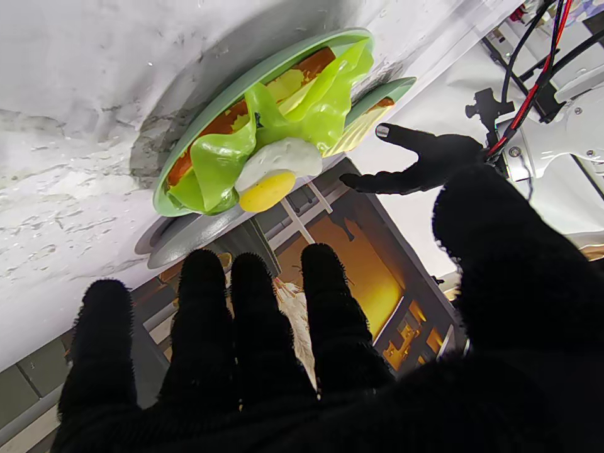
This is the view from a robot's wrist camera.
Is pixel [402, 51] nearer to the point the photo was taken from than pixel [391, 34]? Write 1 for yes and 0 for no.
0
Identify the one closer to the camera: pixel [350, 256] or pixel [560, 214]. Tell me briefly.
Pixel [350, 256] is nearer the lens.
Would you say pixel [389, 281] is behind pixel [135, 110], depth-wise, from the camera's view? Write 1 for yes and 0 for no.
1
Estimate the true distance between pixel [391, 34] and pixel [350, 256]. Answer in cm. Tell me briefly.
83.1 cm
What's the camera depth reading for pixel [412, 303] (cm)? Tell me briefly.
Pixel [412, 303] sits about 125.1 cm away.
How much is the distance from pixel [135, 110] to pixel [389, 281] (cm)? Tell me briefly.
I'd say 114.2 cm.
